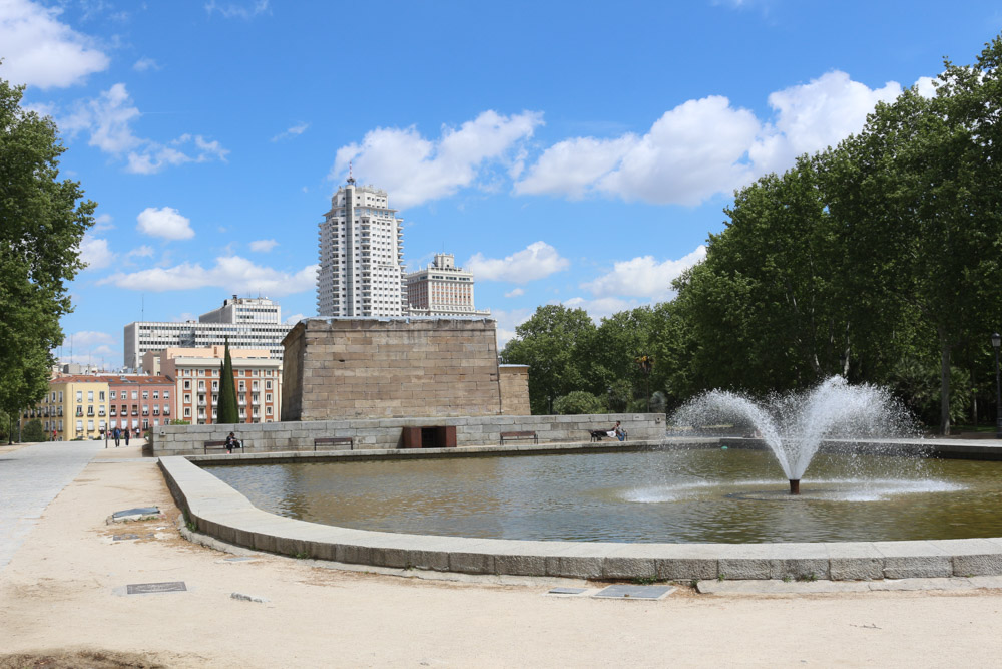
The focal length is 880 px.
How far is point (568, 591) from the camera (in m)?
7.148
